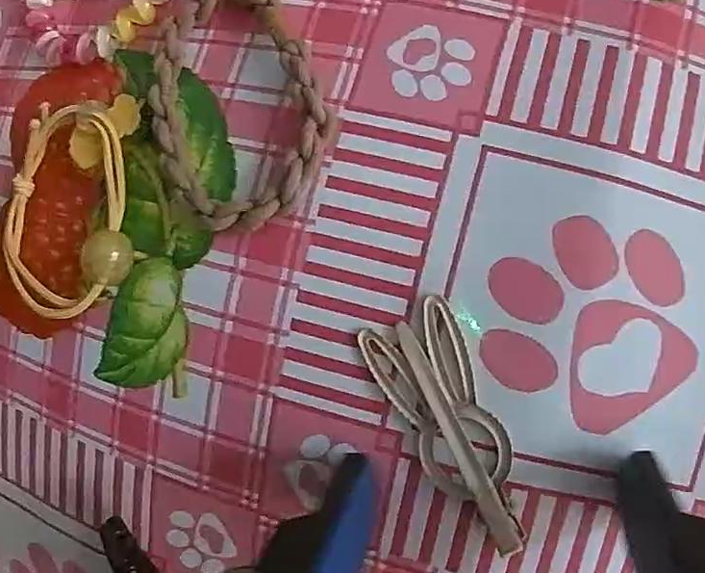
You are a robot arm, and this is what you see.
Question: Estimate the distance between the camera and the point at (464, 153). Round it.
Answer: 0.12 m

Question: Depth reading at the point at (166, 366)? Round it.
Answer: 0.14 m

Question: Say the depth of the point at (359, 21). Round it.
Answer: 0.13 m

